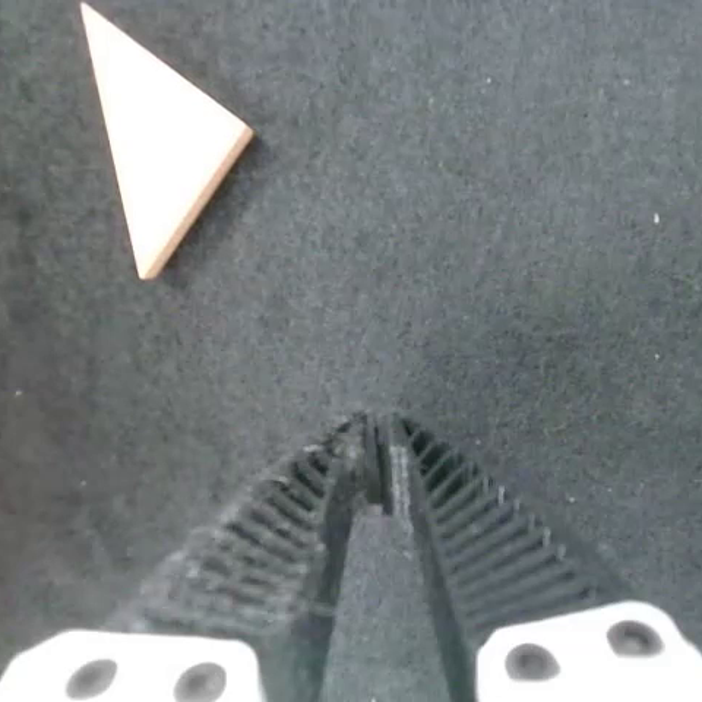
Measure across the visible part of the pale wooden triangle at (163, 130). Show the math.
True size ≈ 2.3 cm
Opposite edges: (108, 143), (234, 115)
Size in the image = √((234 − 108)² + (143 − 115)²) = 129 px
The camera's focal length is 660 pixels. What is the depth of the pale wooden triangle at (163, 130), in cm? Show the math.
Distance = focal length × true size ÷ size in the image = 660 × 2.3 ÷ 129 = 11.8 cm
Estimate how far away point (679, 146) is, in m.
0.130
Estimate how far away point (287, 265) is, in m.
0.131
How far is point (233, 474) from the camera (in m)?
0.138
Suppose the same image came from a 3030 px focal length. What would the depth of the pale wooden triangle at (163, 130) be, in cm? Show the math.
Distance = focal length × true size ÷ size in the image = 3030 × 2.3 ÷ 129 = 54.0 cm
